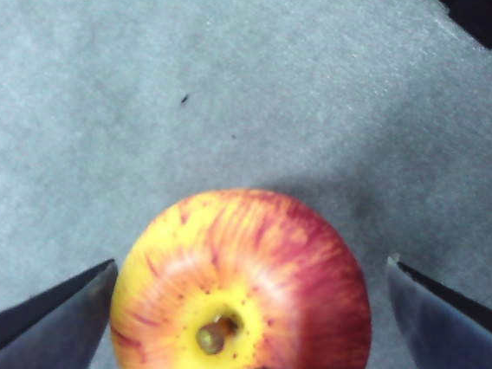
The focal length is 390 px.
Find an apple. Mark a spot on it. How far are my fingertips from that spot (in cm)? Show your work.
Where the fingertips would meet: at (256, 269), depth ≈ 13.4 cm
Apple: at (239, 282), depth ≈ 9.0 cm
Forward = object depth - fingertip depth = 9.0 - 13.4 = -4.4 cm
Right of the fingertips ≈ -0.4 cm
Down from the fingertips ≈ -0.6 cm
Straight-line distance = √(forward² + right² + down²) = √((-4.4)² + (-0.4)² + (-0.6)²) = 4.5 cm
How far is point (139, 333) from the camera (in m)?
0.09
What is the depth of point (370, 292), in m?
0.13
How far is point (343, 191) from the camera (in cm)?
15.3
